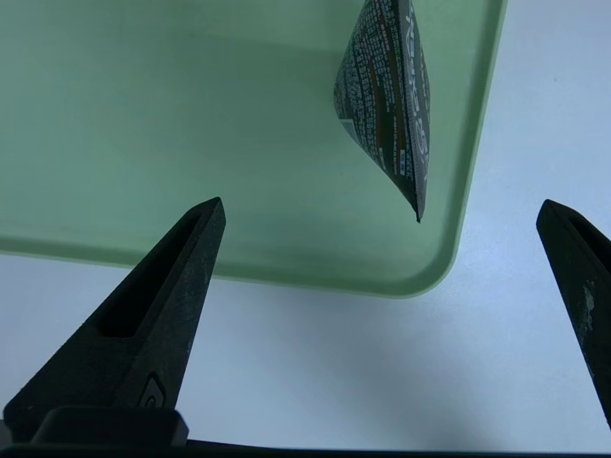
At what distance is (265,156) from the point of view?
0.251m

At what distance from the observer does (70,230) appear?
0.278 meters

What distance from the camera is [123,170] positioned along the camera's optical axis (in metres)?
0.263

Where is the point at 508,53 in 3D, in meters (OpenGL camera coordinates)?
(0.114, 0.099, -0.222)

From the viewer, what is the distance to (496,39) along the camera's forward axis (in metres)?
0.218

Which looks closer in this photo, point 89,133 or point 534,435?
point 89,133

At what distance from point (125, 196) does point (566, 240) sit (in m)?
0.247

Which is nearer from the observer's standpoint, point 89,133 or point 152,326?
point 152,326

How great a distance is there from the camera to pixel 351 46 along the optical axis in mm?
162

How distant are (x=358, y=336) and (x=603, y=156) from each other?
0.190 meters

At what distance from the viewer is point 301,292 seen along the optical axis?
10.83 inches

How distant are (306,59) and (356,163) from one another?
0.065 m

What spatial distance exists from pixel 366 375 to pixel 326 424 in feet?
0.171

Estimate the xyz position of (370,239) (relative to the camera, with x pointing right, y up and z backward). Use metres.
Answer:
(0.041, -0.007, -0.259)

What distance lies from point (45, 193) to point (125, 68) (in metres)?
0.095

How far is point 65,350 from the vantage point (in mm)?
73

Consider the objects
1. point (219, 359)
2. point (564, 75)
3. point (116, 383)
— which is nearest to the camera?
point (116, 383)

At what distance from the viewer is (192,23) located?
0.235m

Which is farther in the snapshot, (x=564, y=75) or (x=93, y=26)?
(x=93, y=26)

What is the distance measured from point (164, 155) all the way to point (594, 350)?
23.9 cm

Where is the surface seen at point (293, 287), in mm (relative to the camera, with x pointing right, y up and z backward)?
(-8, -39, -275)

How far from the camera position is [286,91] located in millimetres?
240

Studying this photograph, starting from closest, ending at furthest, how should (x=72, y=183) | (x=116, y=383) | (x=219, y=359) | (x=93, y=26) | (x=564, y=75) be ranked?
(x=116, y=383)
(x=564, y=75)
(x=93, y=26)
(x=72, y=183)
(x=219, y=359)
